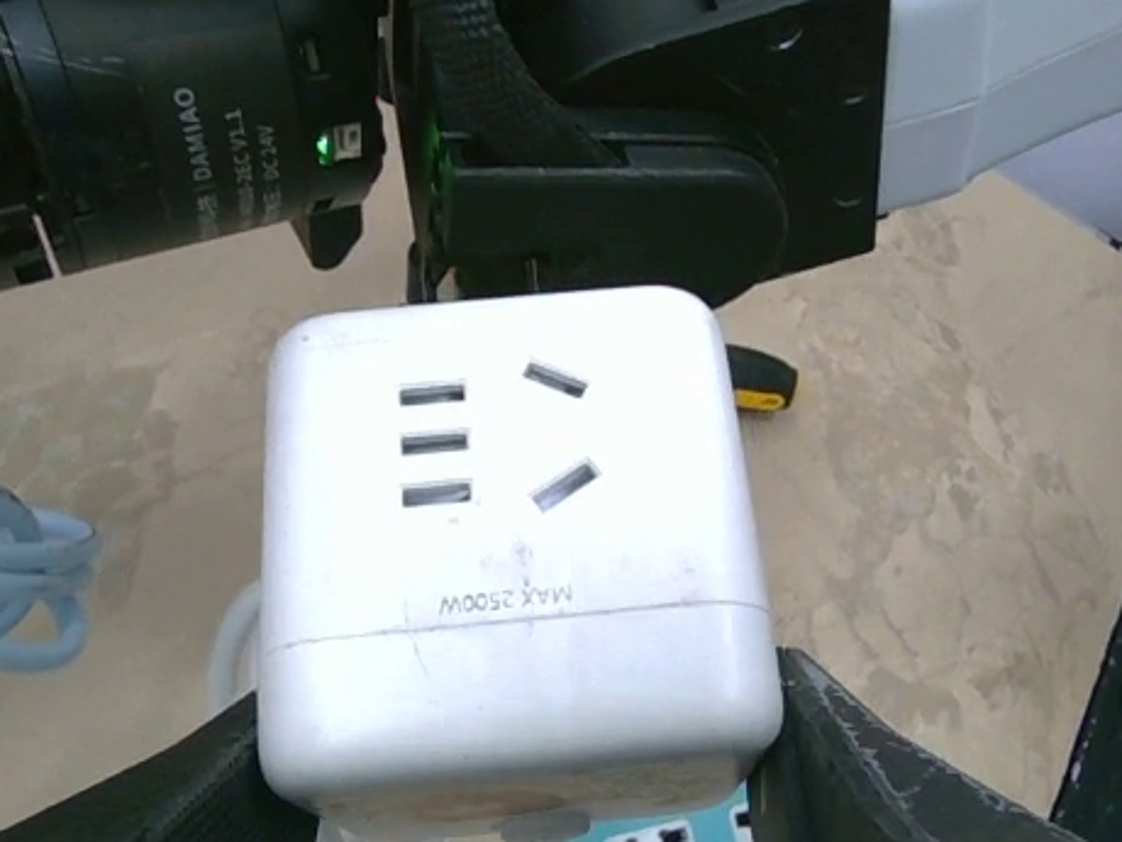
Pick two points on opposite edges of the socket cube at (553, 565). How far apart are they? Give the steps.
Physical size ≈ 5.2 cm
Edges: (261, 590), (757, 549)
Size in pixels = √((757 - 261)² + (590 - 549)²) = 498 px
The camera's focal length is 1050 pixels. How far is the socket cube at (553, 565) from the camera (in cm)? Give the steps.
Distance from the camera = focal length · physical size / size in pixels = 1050 · 5.2 / 498 = 11.0 cm
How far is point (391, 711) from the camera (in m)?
0.101
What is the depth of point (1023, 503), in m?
0.551
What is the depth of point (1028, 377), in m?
0.606
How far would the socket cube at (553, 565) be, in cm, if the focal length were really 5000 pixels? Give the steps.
Distance from the camera = focal length · physical size / size in pixels = 5000 · 5.2 / 498 = 52.2 cm
